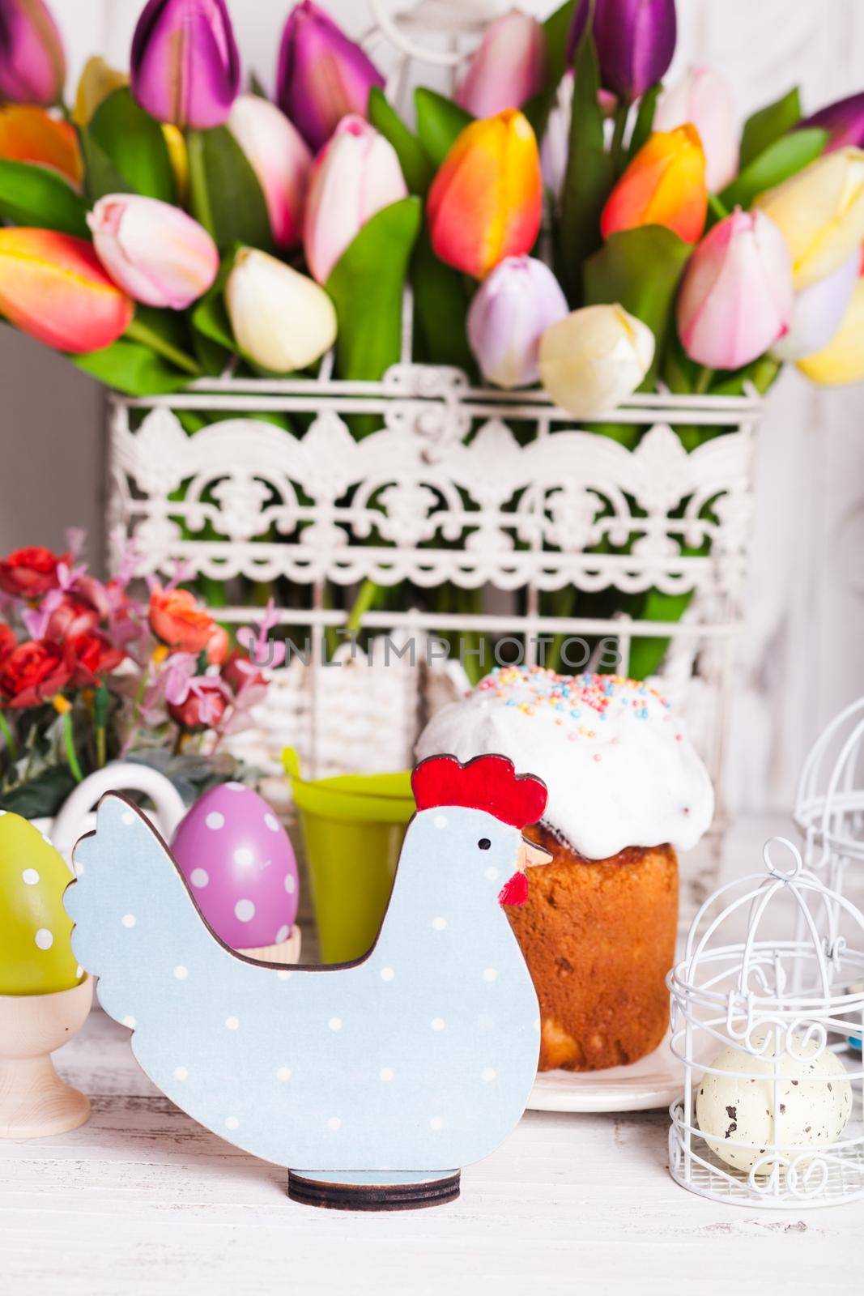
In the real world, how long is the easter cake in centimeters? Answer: 13.7
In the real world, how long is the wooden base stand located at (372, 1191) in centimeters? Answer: 5.2
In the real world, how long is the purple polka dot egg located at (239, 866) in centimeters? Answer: 5.8
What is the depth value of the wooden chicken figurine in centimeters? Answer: 60.4
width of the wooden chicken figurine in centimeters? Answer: 13.8
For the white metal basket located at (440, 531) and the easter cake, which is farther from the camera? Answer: white metal basket
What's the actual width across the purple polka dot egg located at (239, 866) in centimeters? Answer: 3.8
